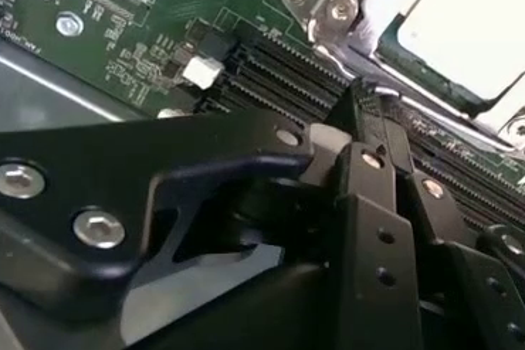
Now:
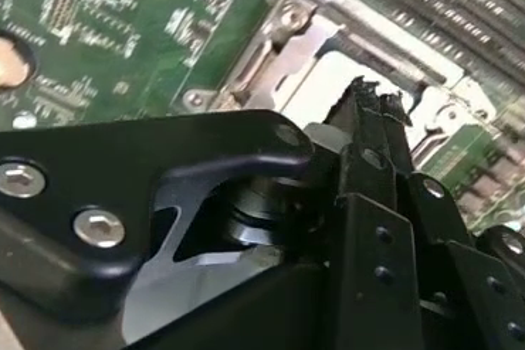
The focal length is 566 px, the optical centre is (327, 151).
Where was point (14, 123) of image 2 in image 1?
[58, 27]
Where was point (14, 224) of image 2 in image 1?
on the gripper
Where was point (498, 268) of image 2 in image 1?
on the gripper
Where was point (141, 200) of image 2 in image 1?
on the gripper
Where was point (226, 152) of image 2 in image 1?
on the gripper
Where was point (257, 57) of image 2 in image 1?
out of view
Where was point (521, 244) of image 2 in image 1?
on the gripper
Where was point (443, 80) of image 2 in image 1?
out of view
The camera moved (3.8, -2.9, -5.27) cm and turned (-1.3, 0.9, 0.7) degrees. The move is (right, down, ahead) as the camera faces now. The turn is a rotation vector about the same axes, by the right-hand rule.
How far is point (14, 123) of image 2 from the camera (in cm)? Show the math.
Match in image 1: (58, 27)
Lens distortion: small
Corrected for the turn = (58, 27) rotated by (1.3, -0.9, -0.7) degrees = (44, 16)
Shift in y = 16 - 123 = -107 px
Pixels from centre = 16 - 151 = -135 px
Depth = (focal length * move down - pixels from centre * move ahead) / shift = (566 * (-2.9) - (-135) * (-5.27)) / (-107) = (-1641.4 - 711.45) / (-107) = -2352.85 / (-107) = 22.0 cm
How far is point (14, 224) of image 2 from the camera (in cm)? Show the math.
Match in image 1: it moves with the camera, so can't triangulate
Depth by eye: about 6.5 cm
